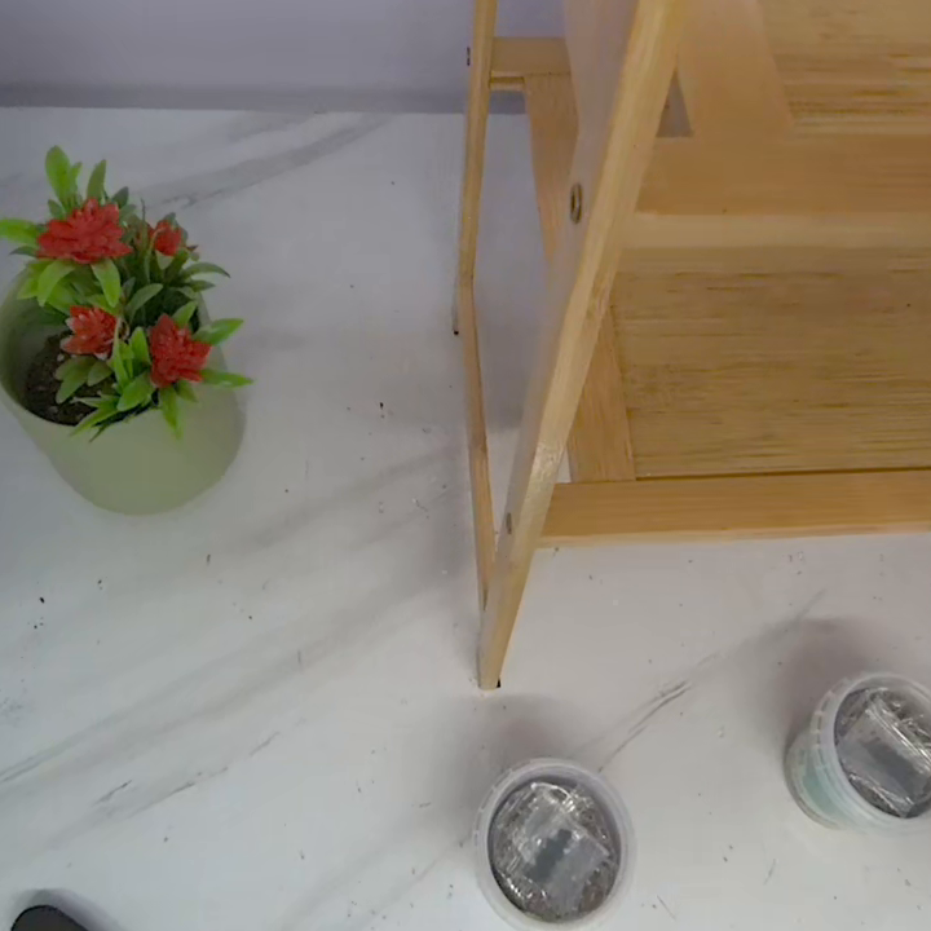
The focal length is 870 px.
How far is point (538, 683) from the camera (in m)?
0.46
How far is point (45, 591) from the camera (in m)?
0.46
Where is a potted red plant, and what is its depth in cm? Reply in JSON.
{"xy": [105, 340], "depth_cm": 38.1}
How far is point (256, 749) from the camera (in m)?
0.44
